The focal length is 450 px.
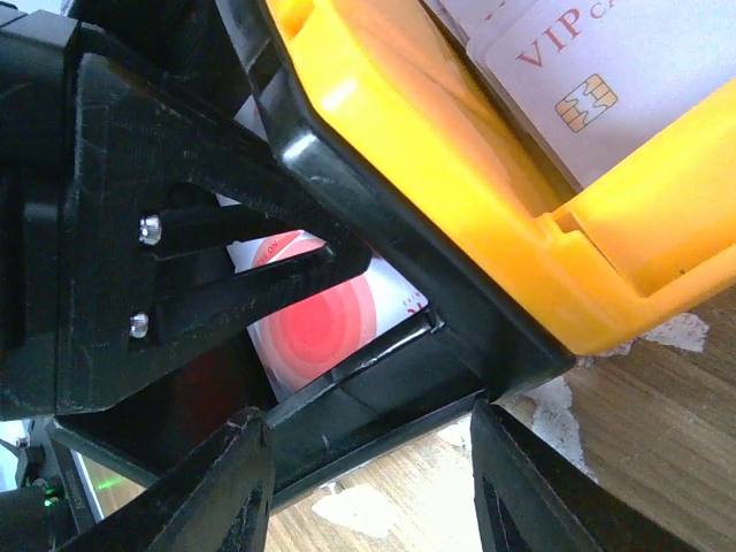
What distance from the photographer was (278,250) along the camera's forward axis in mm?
171

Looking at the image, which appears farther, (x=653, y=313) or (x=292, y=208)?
(x=292, y=208)

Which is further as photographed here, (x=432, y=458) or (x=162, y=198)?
(x=432, y=458)

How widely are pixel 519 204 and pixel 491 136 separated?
2.5 cm

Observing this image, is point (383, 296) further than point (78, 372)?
Yes

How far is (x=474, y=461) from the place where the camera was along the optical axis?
0.322 feet

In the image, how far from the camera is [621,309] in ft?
0.237

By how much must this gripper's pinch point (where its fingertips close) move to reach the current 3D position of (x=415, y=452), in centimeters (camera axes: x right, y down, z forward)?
(1.4, 2.1, 4.2)

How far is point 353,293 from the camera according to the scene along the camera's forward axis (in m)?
0.144

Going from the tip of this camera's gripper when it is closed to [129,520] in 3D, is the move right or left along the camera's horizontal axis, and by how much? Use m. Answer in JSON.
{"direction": "left", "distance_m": 0.030}

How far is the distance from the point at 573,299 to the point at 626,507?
0.030 metres

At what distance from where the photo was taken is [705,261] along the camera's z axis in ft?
0.223

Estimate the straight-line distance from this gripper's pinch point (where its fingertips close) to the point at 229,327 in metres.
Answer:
0.041

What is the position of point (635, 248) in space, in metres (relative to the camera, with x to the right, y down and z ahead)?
(0.041, -0.004, 0.069)

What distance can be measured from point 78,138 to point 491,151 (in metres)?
0.066

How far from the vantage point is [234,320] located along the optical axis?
107 mm

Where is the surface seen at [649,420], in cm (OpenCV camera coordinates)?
(6.3, 3.2, 10.0)

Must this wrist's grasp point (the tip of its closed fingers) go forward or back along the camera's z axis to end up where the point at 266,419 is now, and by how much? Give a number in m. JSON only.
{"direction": "forward", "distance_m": 0.021}

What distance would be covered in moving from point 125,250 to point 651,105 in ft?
0.362

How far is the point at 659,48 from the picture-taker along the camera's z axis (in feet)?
0.311

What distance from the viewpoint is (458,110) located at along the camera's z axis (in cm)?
7.8

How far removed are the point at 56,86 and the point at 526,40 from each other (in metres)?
0.102

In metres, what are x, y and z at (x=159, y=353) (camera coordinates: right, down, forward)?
(-0.045, 0.016, 0.095)

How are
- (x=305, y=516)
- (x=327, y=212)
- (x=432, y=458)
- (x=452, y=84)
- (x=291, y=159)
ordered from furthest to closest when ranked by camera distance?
(x=305, y=516), (x=432, y=458), (x=327, y=212), (x=452, y=84), (x=291, y=159)

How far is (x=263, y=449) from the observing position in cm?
9.4

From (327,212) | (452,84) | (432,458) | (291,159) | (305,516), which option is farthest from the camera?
(305,516)

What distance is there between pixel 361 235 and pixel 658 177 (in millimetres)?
45
